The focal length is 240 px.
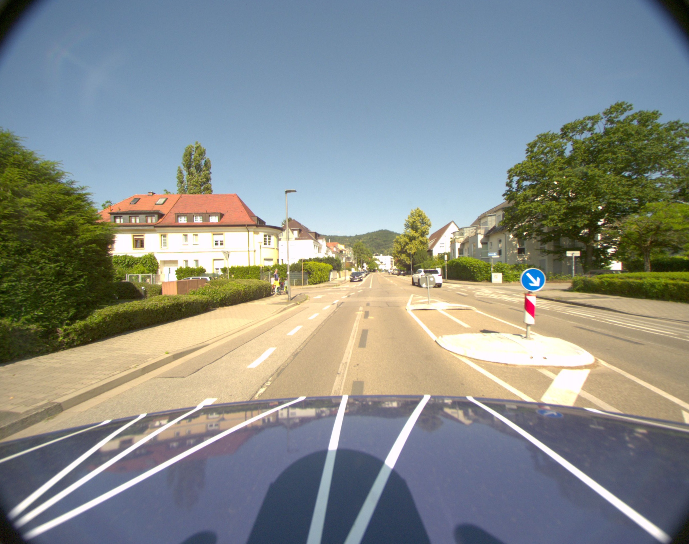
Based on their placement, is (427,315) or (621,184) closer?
(427,315)

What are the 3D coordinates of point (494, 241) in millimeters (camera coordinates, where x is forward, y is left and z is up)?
(32640, -20064, 4491)

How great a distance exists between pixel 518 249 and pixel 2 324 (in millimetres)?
36698

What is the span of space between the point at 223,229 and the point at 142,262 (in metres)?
9.96

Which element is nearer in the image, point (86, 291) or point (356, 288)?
point (86, 291)

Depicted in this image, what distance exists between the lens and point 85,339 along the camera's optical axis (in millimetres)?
5044

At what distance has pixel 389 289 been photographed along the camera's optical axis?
17.2 meters

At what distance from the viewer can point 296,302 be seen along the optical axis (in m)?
12.9

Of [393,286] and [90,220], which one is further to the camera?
[393,286]

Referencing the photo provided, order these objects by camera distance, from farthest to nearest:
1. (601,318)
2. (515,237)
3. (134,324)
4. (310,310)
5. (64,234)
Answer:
(515,237), (310,310), (601,318), (134,324), (64,234)

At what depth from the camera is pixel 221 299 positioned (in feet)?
32.3

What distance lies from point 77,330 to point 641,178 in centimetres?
3221

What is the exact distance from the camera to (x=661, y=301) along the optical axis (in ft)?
30.4

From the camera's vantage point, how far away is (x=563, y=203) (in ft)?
64.4

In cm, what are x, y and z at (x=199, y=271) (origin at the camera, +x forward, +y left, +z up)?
(2415, 1461, 32)

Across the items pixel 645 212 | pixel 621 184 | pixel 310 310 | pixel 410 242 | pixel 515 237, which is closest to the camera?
pixel 310 310

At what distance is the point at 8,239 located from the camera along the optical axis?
4.30m

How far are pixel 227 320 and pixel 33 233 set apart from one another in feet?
16.1

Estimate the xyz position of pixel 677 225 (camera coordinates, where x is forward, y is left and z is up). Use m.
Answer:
(11.52, -15.80, 2.33)

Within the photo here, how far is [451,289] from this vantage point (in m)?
16.3

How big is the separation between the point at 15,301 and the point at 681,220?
2346cm

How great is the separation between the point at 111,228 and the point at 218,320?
3846 mm

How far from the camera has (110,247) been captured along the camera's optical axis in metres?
6.51
